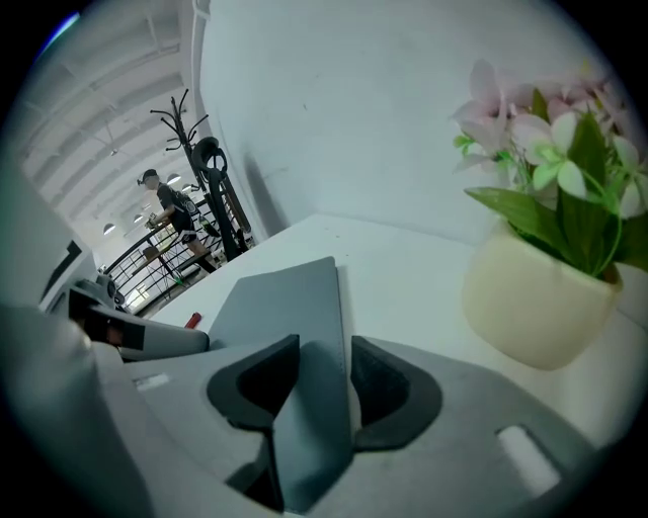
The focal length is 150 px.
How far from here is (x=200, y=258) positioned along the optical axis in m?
0.913

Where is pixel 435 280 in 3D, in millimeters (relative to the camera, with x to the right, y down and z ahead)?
(117, 23, 138)

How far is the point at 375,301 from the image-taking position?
0.467 feet

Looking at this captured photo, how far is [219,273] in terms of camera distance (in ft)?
0.938

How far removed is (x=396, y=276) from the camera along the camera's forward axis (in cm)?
16.0

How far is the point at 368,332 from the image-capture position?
0.391 feet

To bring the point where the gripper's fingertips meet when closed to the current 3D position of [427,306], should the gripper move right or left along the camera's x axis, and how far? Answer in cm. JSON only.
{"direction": "right", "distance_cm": 10.1}

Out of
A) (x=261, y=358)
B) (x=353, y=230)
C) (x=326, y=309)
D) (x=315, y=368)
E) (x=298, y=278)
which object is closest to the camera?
(x=261, y=358)

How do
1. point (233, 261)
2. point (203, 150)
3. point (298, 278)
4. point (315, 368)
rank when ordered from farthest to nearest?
point (203, 150) > point (233, 261) > point (298, 278) > point (315, 368)

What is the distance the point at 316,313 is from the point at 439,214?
21.5 centimetres

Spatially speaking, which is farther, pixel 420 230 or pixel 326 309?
pixel 420 230

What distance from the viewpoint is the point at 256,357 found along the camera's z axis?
63 mm

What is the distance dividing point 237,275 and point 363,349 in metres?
0.255

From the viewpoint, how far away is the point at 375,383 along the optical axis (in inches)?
2.61

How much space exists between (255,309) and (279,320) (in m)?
0.036

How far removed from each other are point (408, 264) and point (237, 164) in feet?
4.124

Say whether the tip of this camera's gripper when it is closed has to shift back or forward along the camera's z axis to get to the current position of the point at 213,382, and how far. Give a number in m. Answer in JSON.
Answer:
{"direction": "back", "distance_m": 0.068}

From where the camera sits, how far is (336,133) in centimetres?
24.3

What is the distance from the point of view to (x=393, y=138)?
17.7cm

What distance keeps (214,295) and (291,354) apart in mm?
212

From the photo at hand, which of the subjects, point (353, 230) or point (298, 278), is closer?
point (298, 278)

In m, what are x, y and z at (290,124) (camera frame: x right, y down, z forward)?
(-0.089, -0.352, 0.320)

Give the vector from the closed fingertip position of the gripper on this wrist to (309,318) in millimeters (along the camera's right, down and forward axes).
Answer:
(-6, 1, 28)

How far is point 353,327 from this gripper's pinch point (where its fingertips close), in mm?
40

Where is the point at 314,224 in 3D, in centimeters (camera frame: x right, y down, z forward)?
(-2.2, -8.3, 35.6)

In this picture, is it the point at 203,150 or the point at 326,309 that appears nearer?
the point at 326,309

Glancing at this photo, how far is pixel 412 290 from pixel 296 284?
0.122 meters
